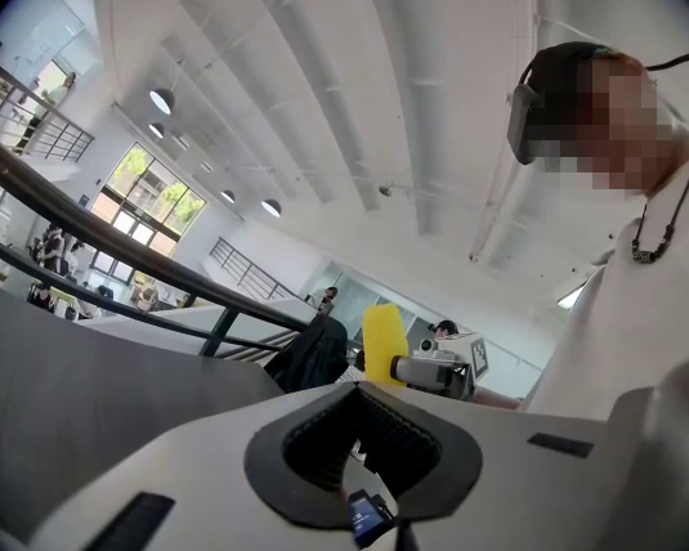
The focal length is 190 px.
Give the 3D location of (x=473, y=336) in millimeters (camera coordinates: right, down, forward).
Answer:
(180, 85, 231)

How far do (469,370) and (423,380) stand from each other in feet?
0.237

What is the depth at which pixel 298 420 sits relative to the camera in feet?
0.215

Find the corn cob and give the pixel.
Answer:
(381, 339)

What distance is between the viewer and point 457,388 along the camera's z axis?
0.198m

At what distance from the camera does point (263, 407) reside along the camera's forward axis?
0.073 meters

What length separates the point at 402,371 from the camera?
0.644ft

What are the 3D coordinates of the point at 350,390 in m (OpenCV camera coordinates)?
(0.003, 0.060, 0.092)

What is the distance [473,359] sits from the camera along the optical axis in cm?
21.3

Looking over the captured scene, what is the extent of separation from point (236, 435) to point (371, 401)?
0.203 feet

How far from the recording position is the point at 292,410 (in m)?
0.073

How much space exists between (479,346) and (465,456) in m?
0.256

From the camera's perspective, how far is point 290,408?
0.074 metres

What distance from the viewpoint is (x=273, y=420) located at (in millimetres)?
65

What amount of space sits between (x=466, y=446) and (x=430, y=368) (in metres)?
0.175
